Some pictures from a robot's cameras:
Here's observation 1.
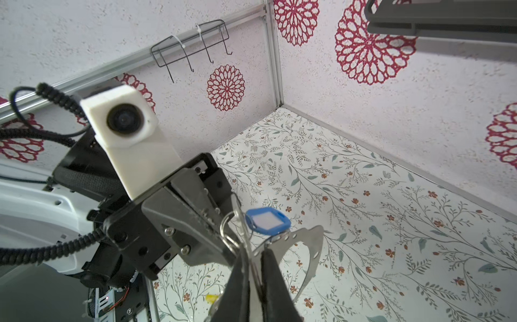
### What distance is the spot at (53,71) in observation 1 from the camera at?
44.8 centimetres

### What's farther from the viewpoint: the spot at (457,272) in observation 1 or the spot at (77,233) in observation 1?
The spot at (457,272) in observation 1

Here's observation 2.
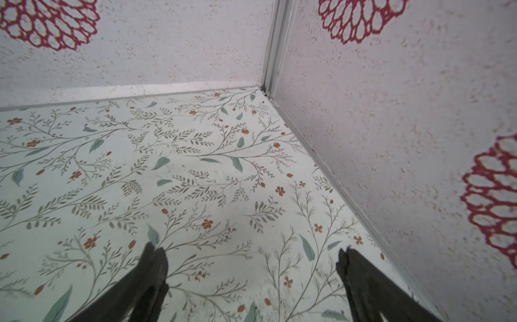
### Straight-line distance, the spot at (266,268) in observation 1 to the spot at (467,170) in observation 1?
62.4 centimetres

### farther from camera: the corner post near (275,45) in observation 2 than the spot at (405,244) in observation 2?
Yes

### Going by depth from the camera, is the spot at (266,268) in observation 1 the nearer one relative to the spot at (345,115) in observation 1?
Yes

